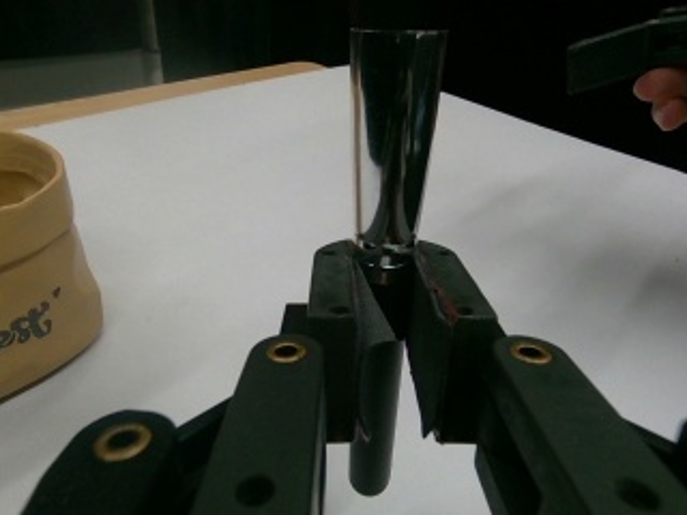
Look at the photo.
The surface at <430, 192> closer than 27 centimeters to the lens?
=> nope
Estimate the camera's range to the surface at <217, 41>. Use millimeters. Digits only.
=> 1835
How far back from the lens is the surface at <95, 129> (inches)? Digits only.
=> 14.2
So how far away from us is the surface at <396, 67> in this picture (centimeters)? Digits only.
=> 6.7
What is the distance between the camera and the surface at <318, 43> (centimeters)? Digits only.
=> 143.2
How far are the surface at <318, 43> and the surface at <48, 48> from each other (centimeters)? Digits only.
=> 85.0
